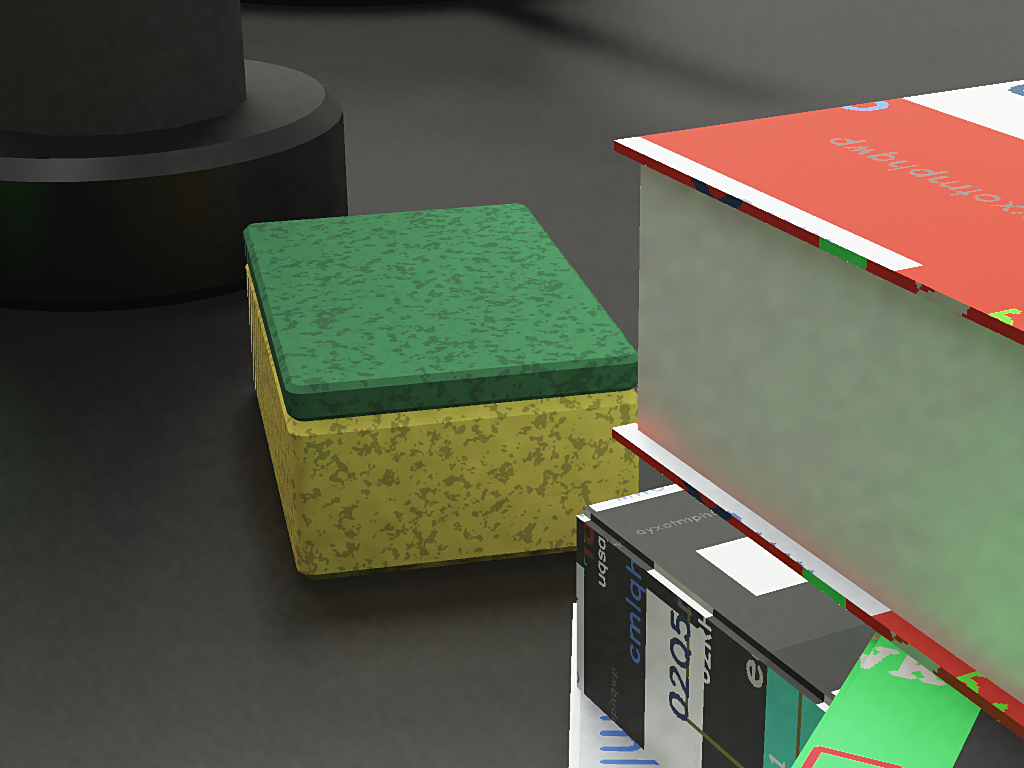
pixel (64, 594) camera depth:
11.7 inches.
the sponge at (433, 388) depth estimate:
11.4 inches.
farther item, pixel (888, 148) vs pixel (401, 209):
Pixel (401, 209).
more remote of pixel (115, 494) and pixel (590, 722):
Pixel (115, 494).
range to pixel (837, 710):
5.5 inches.
